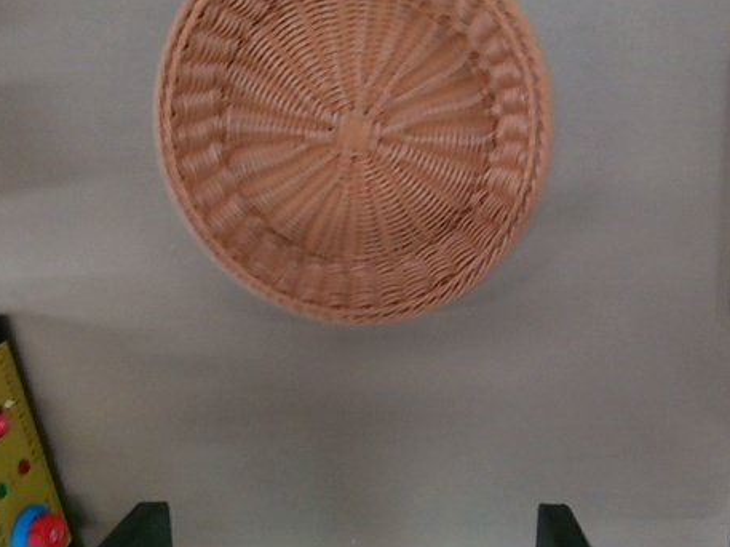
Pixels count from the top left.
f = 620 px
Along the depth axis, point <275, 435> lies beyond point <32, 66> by 87 millimeters.
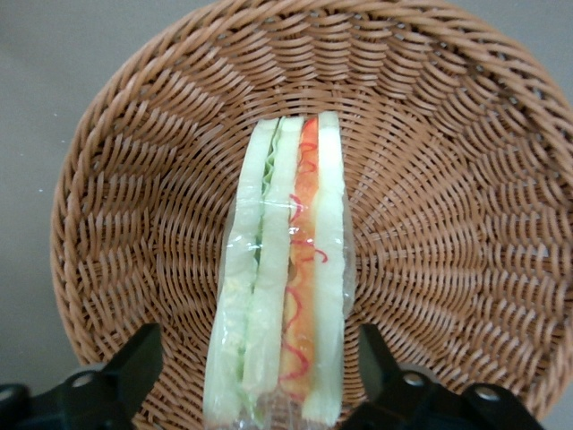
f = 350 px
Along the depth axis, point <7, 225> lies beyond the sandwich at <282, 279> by 109 millimeters.
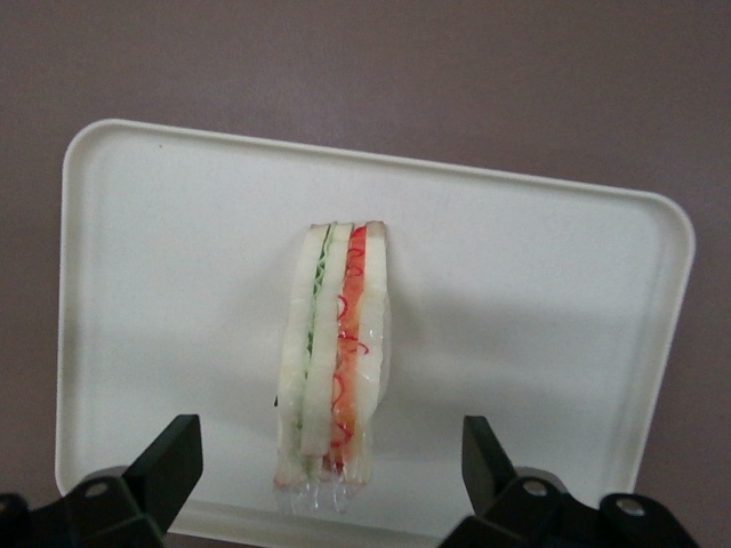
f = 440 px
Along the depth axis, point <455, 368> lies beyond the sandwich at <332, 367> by 81 millimeters.
